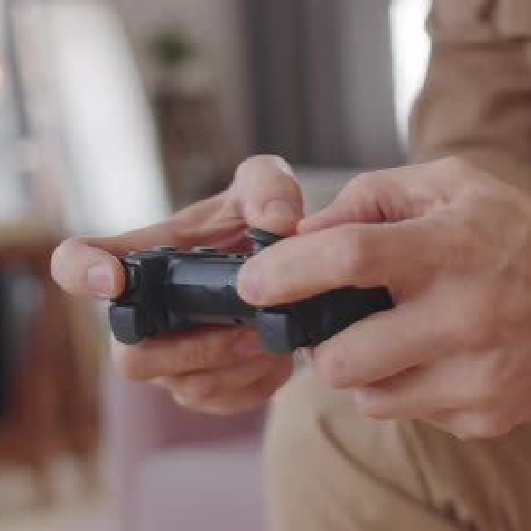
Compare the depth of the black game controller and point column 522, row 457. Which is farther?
point column 522, row 457

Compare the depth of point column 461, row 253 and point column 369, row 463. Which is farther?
point column 369, row 463

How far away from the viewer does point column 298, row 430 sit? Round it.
approx. 87 cm

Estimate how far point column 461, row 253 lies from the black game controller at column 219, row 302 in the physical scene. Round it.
approx. 11 cm

